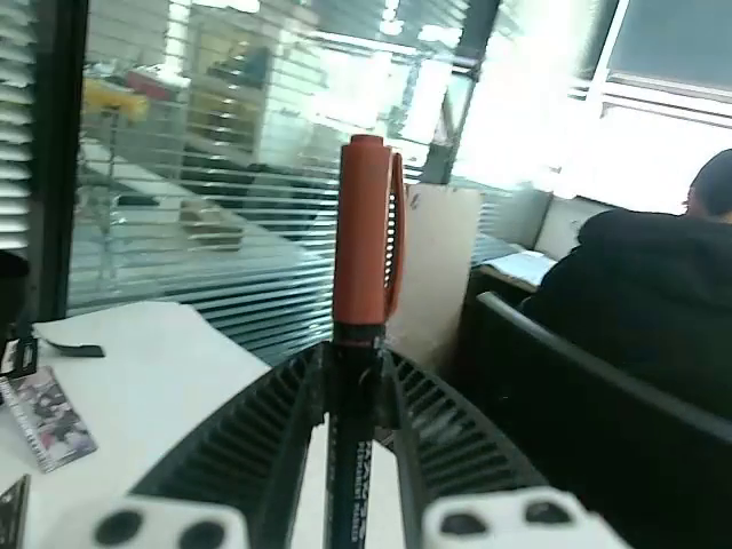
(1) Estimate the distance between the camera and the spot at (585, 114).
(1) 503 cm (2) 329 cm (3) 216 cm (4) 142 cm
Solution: (3)
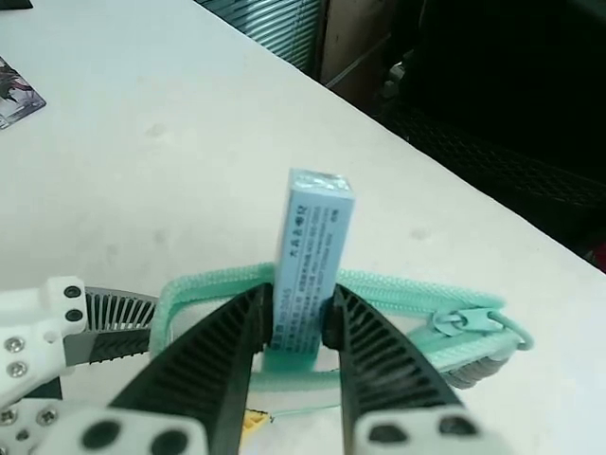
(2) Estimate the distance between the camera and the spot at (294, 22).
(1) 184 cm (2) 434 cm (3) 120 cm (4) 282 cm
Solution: (3)
